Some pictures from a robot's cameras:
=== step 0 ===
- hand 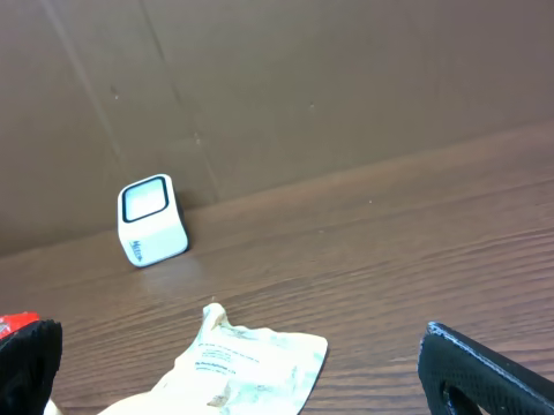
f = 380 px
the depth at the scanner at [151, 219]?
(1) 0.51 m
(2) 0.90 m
1
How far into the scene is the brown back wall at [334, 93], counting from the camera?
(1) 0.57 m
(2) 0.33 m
1
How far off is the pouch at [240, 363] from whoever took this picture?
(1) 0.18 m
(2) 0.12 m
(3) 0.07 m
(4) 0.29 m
4
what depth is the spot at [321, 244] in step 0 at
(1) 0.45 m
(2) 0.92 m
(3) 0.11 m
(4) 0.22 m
1
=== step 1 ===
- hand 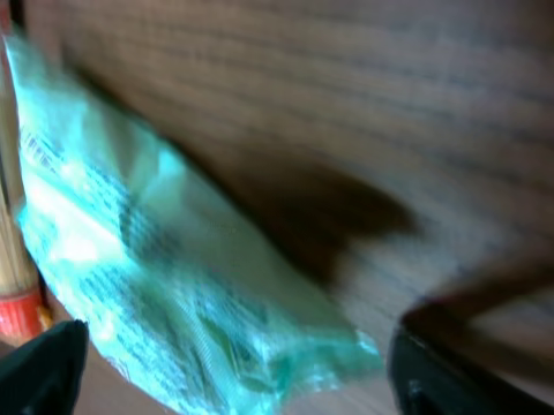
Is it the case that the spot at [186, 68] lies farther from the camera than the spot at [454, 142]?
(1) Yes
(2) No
1
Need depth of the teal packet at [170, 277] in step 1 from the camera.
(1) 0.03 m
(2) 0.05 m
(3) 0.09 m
3
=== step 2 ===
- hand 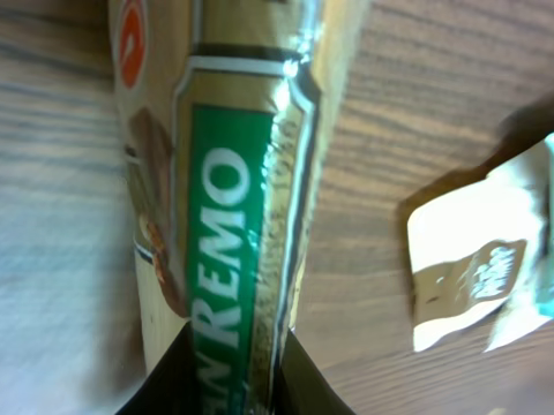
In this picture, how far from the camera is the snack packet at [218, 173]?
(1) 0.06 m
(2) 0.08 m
1
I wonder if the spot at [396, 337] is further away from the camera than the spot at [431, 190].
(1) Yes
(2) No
1
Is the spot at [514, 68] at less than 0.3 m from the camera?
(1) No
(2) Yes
2
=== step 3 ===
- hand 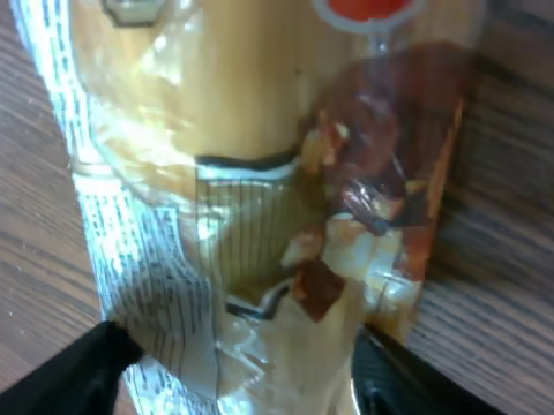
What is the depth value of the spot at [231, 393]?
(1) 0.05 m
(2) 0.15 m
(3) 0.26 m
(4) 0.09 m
4
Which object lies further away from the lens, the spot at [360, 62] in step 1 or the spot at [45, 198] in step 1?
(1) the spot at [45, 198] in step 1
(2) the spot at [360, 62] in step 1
1
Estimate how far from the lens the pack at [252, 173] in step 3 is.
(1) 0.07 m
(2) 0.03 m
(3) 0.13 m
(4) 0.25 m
1
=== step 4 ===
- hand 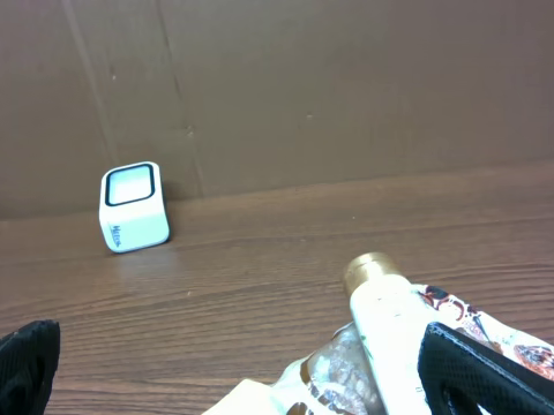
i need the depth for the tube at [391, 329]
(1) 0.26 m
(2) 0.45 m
1
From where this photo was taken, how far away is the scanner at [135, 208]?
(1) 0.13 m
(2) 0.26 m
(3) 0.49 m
3
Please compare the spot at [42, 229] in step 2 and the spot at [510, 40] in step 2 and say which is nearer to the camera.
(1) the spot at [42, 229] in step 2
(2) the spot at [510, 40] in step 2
1
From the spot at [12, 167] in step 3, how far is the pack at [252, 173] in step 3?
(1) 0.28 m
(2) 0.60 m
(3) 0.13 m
3
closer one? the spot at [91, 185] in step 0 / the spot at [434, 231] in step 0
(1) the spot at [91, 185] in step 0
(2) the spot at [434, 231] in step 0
2
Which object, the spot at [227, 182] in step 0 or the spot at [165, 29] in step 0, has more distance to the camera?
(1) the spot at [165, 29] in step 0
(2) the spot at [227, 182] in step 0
2
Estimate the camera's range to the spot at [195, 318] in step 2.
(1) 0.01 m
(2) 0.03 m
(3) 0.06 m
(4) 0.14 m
3
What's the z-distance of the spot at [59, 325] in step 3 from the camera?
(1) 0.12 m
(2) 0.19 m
2
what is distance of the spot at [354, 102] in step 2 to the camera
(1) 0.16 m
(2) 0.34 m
1
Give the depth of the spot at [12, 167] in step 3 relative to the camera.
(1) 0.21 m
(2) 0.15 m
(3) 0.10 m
2
